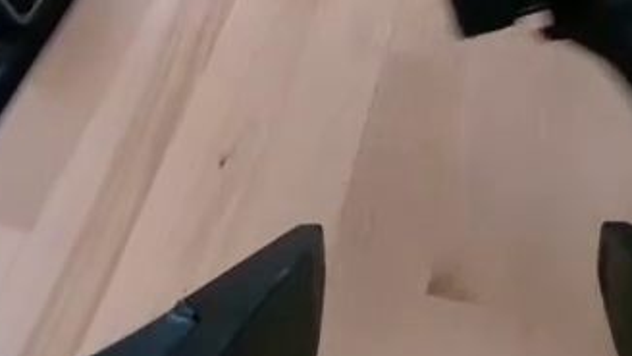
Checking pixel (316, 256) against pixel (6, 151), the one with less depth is pixel (316, 256).
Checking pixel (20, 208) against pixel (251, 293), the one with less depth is pixel (251, 293).
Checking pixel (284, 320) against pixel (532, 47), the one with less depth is pixel (284, 320).
